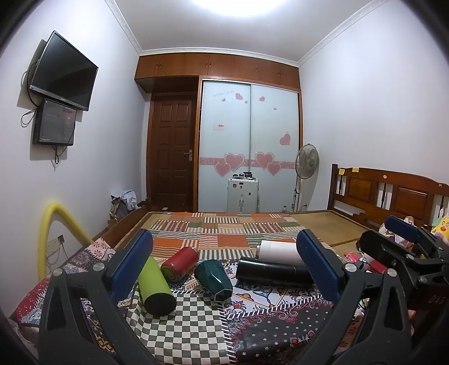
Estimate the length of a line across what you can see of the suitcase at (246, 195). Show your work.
True size: about 36.4 cm
Edge pixels: (227, 195), (258, 196)
Apparent size = sqrt((258 - 227)^2 + (196 - 195)^2) = 31 px
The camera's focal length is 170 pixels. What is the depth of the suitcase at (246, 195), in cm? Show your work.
Distance from the camera = focal length * true size / apparent size = 170 * 36.4 / 31 = 199.6 cm
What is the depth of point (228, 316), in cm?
26.4
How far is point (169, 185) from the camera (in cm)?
289.9
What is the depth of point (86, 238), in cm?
111.4
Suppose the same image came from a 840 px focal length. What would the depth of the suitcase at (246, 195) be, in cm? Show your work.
Distance from the camera = focal length * true size / apparent size = 840 * 36.4 / 31 = 986.3 cm
